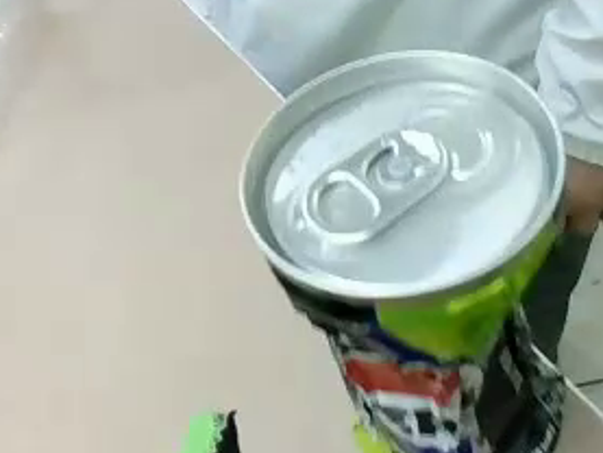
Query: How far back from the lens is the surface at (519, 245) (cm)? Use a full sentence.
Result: From the viewpoint of this photo, the surface at (519, 245) is 10.9 cm away.
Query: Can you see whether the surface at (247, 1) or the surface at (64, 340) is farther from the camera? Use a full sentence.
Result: Between the surface at (247, 1) and the surface at (64, 340), the more distant from the lens is the surface at (247, 1).
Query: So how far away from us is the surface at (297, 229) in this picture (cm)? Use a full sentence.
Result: Relative to the camera, the surface at (297, 229) sits at a depth of 11.9 cm.
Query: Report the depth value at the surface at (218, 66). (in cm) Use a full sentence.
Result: The surface at (218, 66) sits 32.9 cm from the camera.
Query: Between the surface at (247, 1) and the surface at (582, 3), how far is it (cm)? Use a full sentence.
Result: The vector from the surface at (582, 3) to the surface at (247, 1) has a length of 17.2 cm.
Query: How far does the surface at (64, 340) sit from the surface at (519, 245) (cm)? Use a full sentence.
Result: The straight-line distance between the surface at (519, 245) and the surface at (64, 340) is 19.8 cm.
